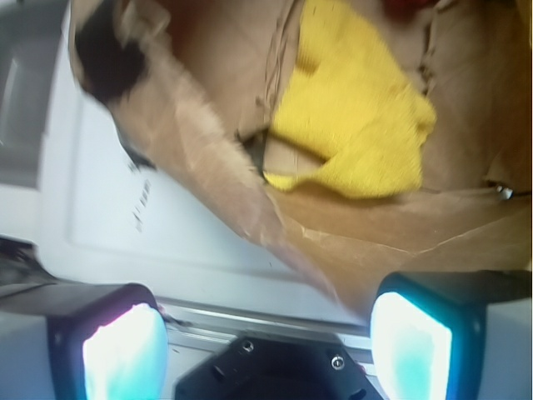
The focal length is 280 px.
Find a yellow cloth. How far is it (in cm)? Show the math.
Pixel: (359, 126)
Edge pixels: (287, 89), (434, 123)
Size in pixels = √((434 - 287)² + (123 - 89)²) = 151 px
Actual size ≈ 9.7 cm
Distance from the camera = focal length × actual size / size in pixels = 280 × 9.7 / 151 = 18.0 cm
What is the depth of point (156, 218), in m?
0.201
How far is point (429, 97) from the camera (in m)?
0.185
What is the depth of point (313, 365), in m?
0.176
